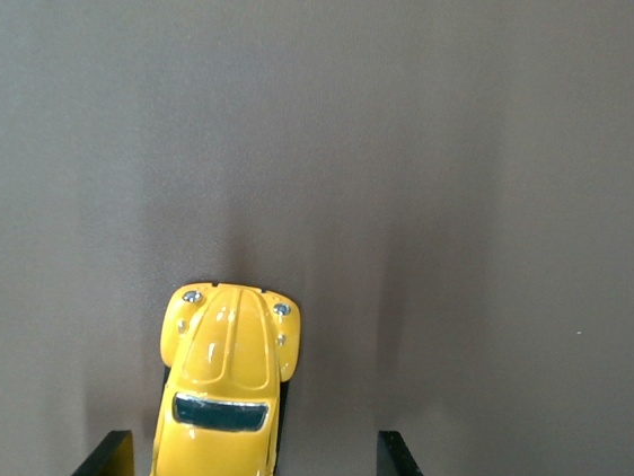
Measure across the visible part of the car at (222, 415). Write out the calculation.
True size ≈ 3.9 cm
Edge pixels: (160, 409), (280, 422)
Apparent size = √((280 - 160)² + (422 - 409)²) = 121 px
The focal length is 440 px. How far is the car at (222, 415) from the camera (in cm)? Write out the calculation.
Depth = focal length · true size / apparent size = 440 · 3.9 / 121 = 14.2 cm
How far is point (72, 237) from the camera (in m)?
0.161
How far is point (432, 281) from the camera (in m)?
0.169
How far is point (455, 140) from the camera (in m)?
0.165
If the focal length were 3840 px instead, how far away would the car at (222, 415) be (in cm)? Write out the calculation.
Depth = focal length · true size / apparent size = 3840 · 3.9 / 121 = 123.8 cm
